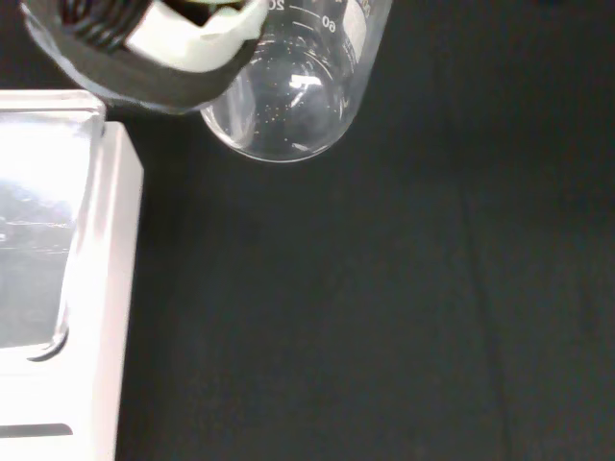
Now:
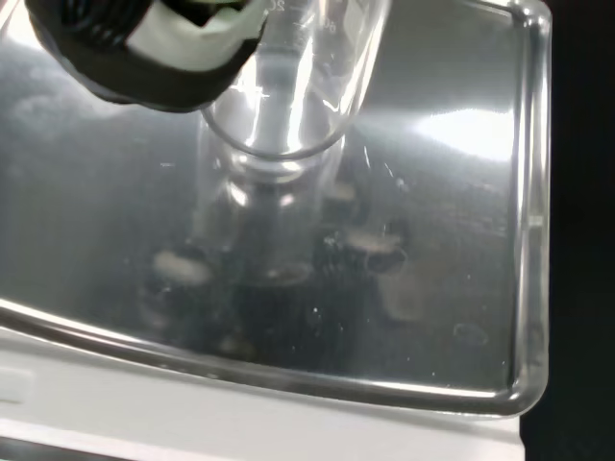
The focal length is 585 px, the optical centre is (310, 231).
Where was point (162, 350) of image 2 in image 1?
out of view
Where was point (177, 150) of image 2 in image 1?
out of view
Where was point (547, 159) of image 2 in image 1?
[98, 201]
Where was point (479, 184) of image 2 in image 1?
[55, 225]
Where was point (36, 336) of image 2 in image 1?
out of view
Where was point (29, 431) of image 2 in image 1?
out of view
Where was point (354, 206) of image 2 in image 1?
out of view
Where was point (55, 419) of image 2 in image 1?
out of view
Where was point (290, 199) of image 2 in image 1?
out of view
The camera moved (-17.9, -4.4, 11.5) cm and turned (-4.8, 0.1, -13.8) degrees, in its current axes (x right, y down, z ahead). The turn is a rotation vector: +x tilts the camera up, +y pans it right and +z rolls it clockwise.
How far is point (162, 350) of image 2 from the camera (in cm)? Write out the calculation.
Match in image 1: out of view, so can't triangulate
Depth by eye: about 15.4 cm
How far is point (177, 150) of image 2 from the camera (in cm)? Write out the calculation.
Match in image 1: out of view, so can't triangulate
Depth by eye: about 18.0 cm
